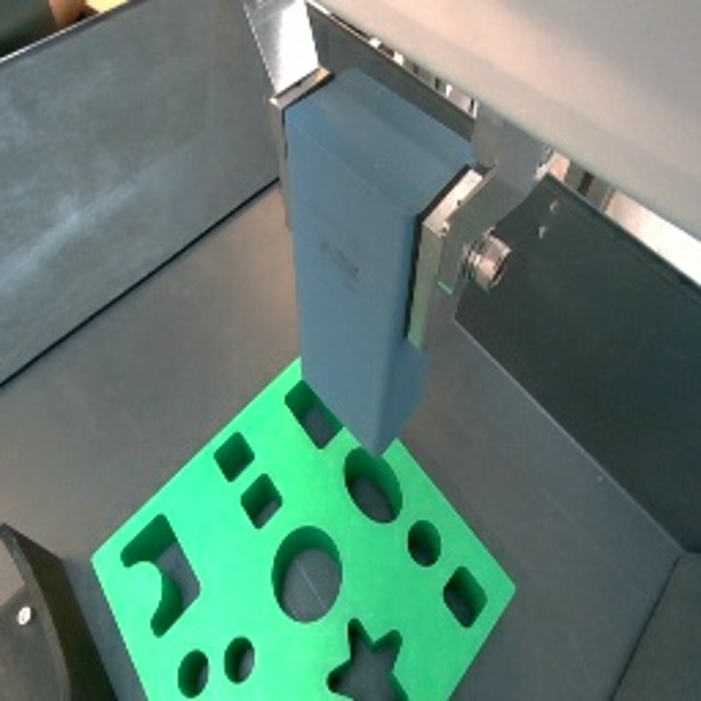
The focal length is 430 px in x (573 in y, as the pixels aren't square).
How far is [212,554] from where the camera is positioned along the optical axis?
327mm

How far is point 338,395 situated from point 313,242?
2.24 inches

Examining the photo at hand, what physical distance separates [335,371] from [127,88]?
1.501ft

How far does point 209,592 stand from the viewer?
315mm

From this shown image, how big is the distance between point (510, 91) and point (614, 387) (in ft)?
1.20

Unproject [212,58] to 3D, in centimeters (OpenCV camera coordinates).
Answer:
(-16.4, -27.5, 53.4)

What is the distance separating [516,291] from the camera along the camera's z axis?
0.41 metres

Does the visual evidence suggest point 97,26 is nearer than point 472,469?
No

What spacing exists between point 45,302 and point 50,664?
0.27 metres

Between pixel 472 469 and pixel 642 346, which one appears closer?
pixel 642 346

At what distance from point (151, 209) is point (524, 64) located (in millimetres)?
517

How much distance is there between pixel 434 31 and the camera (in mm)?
78

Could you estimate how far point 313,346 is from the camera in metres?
0.18

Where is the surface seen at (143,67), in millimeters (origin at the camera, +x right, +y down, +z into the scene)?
(-231, -247, 492)

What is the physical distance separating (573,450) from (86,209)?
1.808 ft

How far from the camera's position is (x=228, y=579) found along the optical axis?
1.046 feet

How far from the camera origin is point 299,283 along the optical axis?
0.17 m

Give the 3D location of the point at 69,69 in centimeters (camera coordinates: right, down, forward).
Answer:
(-28.9, -22.3, 44.8)

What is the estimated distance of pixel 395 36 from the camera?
0.08 metres

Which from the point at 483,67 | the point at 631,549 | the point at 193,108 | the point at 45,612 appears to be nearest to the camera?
the point at 483,67

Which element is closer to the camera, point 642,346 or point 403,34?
point 403,34

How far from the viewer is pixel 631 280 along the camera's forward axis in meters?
0.33

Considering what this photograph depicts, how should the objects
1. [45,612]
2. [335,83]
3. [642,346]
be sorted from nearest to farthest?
[335,83], [45,612], [642,346]
